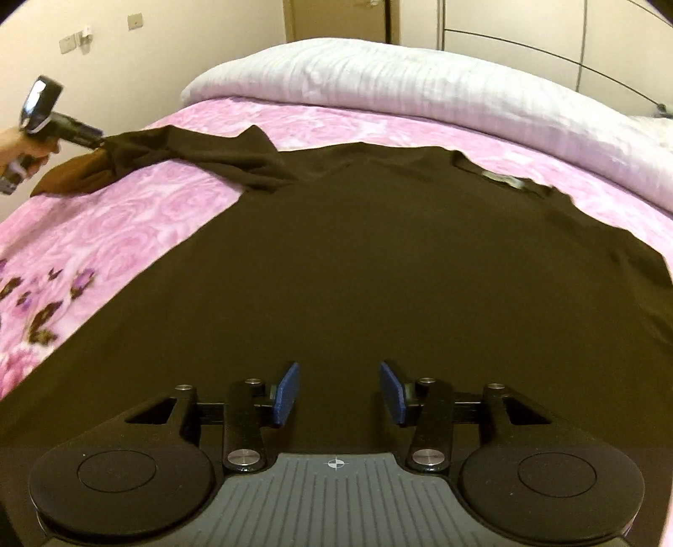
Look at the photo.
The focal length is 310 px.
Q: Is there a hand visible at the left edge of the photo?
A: Yes, holding a dark device.
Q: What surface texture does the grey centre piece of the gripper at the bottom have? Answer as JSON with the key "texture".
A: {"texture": "ridged with parallel grooves"}
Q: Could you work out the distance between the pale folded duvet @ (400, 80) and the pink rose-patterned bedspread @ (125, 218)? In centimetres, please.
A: That's roughly 56.5 centimeters.
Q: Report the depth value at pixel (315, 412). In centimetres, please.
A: Roughly 16.4 centimeters from the viewpoint.
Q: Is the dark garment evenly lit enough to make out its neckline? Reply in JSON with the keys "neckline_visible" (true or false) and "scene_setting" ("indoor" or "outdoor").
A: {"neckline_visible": true, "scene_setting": "indoor"}
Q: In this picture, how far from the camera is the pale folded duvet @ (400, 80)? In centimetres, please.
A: About 52.9 centimeters from the camera.
